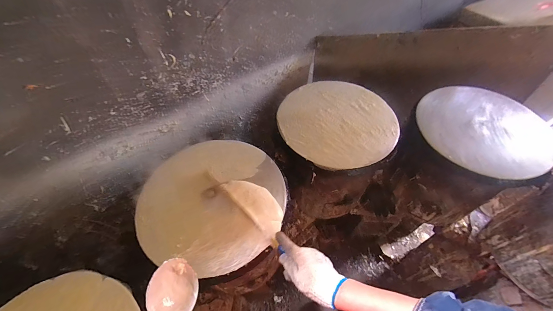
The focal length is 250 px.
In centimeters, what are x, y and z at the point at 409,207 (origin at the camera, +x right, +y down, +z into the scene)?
(55.8, 21.8, 103.9)

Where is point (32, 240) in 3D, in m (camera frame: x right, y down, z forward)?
(-0.837, 0.291, 0.845)

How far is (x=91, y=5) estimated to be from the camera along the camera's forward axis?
517 millimetres

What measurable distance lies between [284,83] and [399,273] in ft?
3.936

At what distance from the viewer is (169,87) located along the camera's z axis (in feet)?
2.434

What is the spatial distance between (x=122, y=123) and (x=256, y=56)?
0.479m

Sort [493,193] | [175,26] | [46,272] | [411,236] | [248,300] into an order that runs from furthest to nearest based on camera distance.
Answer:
[411,236] → [248,300] → [46,272] → [493,193] → [175,26]

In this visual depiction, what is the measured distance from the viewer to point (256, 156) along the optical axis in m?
0.736

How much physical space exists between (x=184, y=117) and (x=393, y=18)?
100.0cm

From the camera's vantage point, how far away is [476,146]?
0.761 meters

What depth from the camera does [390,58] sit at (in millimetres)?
1083

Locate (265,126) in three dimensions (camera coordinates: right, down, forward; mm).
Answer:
(-49, -130, 1125)

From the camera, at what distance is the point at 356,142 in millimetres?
758

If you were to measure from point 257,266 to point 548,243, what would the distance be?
90.2 centimetres

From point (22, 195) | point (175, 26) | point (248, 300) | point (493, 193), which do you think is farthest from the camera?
point (248, 300)

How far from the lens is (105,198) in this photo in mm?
885

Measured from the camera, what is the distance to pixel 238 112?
3.222ft

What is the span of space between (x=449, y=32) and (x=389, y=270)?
1.246m

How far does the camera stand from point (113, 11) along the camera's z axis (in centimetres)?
54.1

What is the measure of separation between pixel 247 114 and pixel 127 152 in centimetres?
45.6

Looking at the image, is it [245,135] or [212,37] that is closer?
[212,37]

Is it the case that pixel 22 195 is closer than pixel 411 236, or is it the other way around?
pixel 22 195

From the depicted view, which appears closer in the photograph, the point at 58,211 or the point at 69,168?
the point at 69,168
